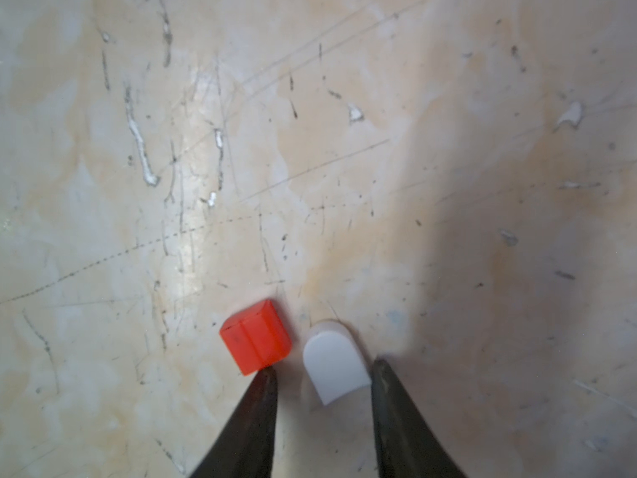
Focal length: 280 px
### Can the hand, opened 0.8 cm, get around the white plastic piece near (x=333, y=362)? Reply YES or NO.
NO

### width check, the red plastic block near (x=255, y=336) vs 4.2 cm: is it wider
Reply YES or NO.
NO

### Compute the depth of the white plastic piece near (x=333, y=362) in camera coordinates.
approximately 9.2 cm

